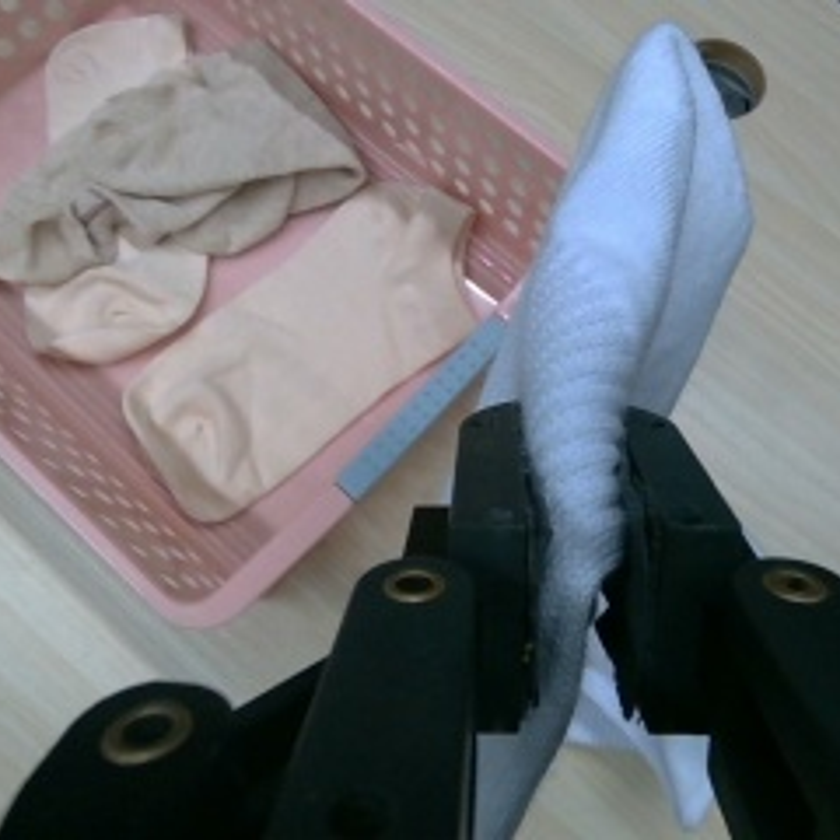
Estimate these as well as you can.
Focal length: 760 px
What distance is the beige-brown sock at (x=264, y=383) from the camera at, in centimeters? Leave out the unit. 33.6
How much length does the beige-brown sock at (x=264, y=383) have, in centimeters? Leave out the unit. 17.2
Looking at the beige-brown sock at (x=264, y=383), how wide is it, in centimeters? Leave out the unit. 7.6
